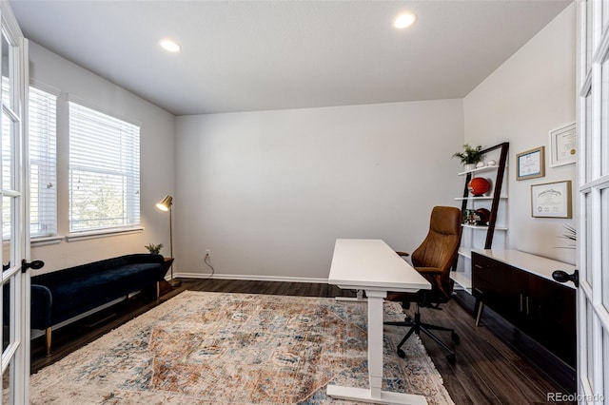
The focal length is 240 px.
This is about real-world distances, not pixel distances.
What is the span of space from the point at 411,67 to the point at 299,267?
10.0 ft

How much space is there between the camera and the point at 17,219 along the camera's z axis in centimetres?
113

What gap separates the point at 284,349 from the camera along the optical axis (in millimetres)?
2029

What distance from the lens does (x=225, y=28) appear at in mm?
2072

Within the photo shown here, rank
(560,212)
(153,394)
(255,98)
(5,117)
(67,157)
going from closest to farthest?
(5,117), (153,394), (560,212), (67,157), (255,98)

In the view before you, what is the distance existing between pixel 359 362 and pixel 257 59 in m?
2.92

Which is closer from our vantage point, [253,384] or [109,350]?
[253,384]

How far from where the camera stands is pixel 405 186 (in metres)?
3.64

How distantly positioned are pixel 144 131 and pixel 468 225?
452cm

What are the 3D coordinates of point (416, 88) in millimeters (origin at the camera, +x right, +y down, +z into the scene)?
(1460, -1485, 3197)

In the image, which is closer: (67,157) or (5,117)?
(5,117)

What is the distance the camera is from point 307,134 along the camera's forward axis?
3869mm

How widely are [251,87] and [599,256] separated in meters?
3.32

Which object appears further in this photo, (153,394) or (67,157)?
(67,157)

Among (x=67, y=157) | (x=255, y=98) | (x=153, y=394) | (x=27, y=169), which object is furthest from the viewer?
(x=255, y=98)

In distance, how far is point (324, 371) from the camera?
5.79 ft

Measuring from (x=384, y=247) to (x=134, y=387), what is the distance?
2262 mm

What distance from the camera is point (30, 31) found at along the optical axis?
82.7 inches

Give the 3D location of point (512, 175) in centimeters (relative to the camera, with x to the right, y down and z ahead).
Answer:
(215, -28, 253)

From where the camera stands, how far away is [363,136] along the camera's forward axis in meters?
3.74

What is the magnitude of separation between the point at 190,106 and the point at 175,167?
1.09 m

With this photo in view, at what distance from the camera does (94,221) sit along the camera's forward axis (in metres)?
2.87

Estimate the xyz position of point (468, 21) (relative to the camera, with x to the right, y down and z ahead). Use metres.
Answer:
(1.33, -1.47, 1.98)
